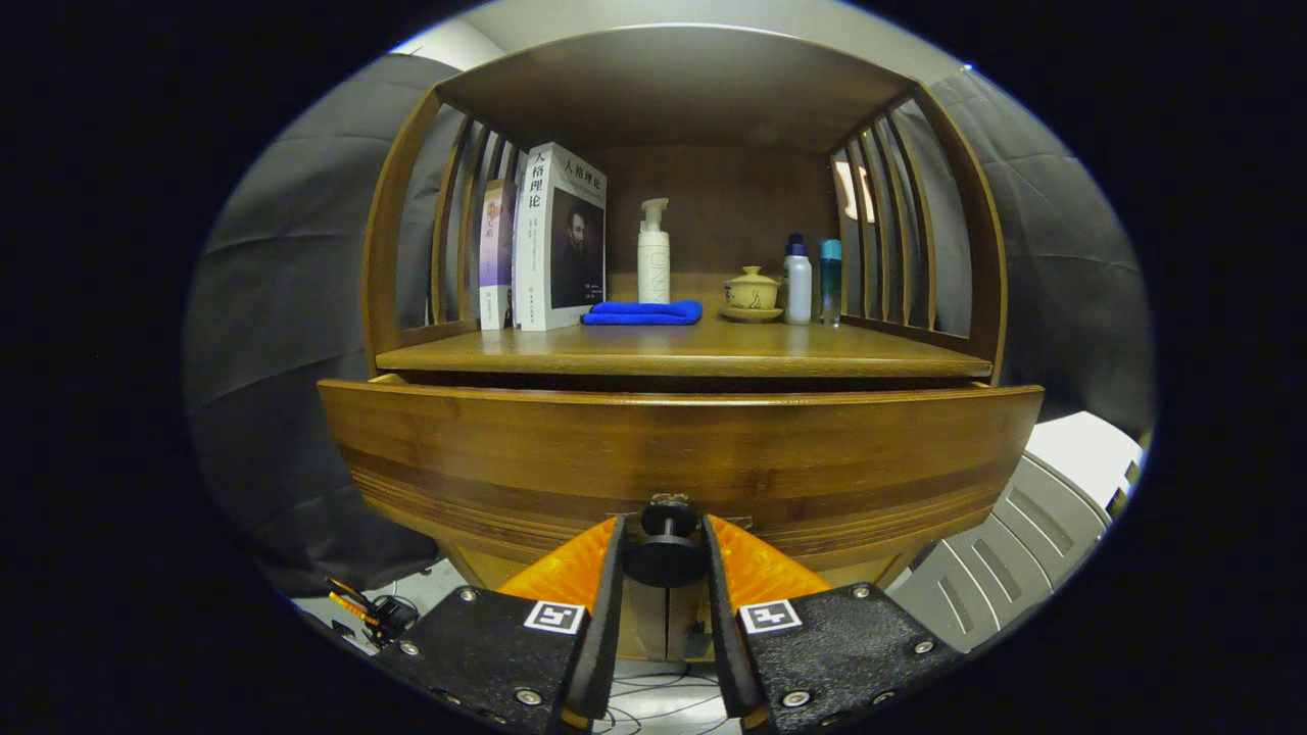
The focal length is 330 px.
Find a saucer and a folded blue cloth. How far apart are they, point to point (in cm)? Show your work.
Saucer: pixel (752, 316), depth ≈ 41.3 cm
Folded blue cloth: pixel (644, 312), depth ≈ 39.6 cm
Gap across the image ≈ 13.6 cm
Depth gap = 41.3 − 39.6 = 1.7 cm
Straight-line distance = √(gap across the image² + depth gap²) = √(13.6² + 1.7²) = 13.7 cm
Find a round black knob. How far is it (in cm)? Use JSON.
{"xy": [666, 552], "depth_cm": 11.2}
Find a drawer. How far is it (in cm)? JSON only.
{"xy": [674, 458], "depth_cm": 14.6}
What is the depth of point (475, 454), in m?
0.15
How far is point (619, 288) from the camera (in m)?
0.54
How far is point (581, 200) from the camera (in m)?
0.37
